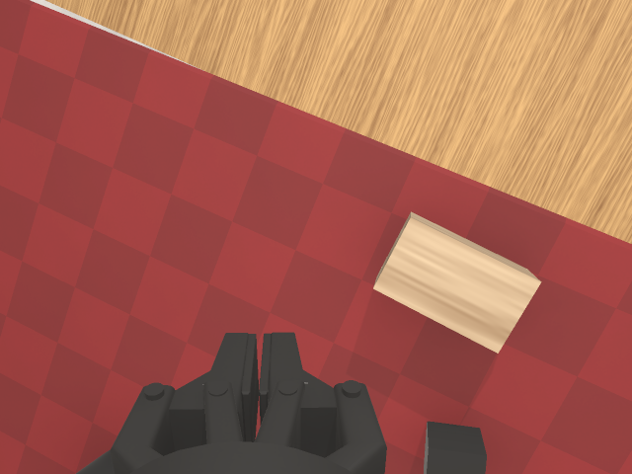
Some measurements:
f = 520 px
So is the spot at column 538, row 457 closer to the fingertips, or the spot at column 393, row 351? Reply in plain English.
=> When the spot at column 538, row 457 and the spot at column 393, row 351 are compared by distance to the fingertips, the closer is the spot at column 393, row 351.
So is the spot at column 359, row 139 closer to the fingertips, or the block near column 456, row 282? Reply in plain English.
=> When the spot at column 359, row 139 and the block near column 456, row 282 are compared by distance to the fingertips, the closer is the block near column 456, row 282.
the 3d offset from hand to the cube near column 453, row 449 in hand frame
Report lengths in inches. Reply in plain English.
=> From the current fingertip position, the cube near column 453, row 449 is reached by moving 2.6 inches to the right, 1.9 inches down and 0.5 inches forward.
